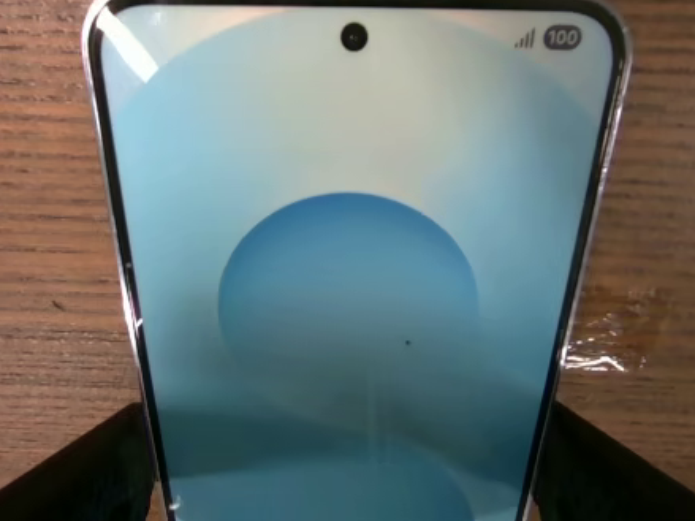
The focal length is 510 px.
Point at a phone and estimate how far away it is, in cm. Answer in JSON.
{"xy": [356, 133], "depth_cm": 6.7}
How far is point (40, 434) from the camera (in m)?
0.108
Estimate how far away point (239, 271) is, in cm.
7.5
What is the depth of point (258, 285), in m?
0.076
